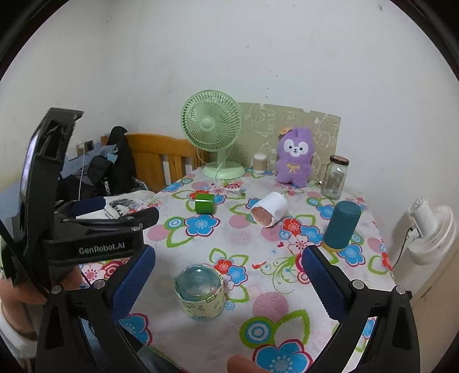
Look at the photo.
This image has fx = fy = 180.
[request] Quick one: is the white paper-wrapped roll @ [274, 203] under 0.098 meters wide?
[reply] Yes
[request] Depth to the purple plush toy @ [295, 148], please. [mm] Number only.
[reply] 589
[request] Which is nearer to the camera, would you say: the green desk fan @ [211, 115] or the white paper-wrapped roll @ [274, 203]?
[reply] white paper-wrapped roll
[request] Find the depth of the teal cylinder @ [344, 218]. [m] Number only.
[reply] 0.292
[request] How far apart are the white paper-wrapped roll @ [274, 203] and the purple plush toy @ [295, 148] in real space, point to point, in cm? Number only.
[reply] 29.9
